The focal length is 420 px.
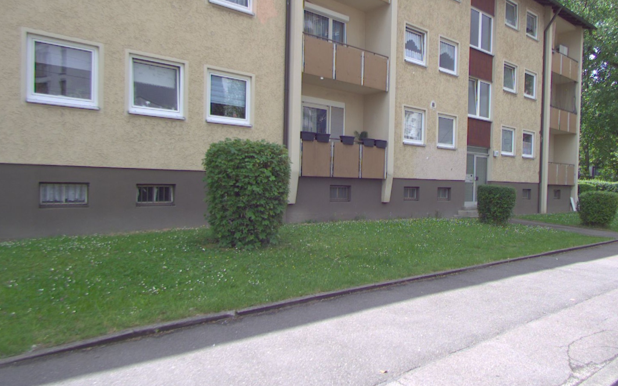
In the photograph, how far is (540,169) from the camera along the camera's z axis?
796 inches

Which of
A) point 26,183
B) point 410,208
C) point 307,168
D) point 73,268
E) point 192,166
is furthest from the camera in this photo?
point 410,208

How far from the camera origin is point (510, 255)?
26.6ft

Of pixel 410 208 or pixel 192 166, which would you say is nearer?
pixel 192 166

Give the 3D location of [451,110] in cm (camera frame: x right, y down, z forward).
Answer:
(545, -304, 1586)

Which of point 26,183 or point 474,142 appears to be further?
point 474,142

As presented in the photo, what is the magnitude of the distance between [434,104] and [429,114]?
1.44ft

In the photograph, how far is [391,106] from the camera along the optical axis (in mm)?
13595

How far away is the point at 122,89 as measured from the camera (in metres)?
9.20

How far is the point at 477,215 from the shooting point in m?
15.8

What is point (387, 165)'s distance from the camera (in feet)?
44.9

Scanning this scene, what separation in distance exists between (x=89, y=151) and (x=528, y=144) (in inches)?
733

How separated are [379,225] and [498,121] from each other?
33.7ft

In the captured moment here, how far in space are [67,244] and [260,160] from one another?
132 inches

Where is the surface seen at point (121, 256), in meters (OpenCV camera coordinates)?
(-2.70, 0.89, 6.31)

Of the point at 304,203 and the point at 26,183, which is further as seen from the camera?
the point at 304,203

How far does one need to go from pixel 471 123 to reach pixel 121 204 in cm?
1338

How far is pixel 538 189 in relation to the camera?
2008cm

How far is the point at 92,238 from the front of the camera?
788 cm

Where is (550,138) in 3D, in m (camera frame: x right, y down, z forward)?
(13.44, -2.94, 22.87)

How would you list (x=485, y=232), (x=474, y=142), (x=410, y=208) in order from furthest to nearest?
(x=474, y=142), (x=410, y=208), (x=485, y=232)

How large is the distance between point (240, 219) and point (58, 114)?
4349mm

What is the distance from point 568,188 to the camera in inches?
871
